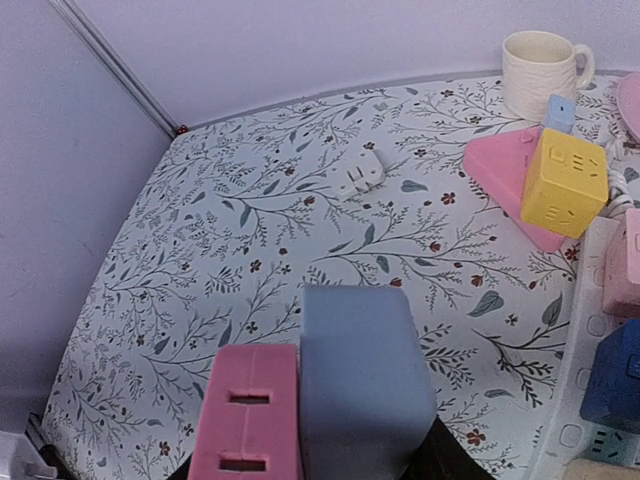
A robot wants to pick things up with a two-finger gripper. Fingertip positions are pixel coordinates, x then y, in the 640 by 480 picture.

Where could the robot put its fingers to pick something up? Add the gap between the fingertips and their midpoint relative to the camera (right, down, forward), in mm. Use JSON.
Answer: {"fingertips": [[326, 192], [388, 162]], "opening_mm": 84, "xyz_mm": [43, -75, 412]}

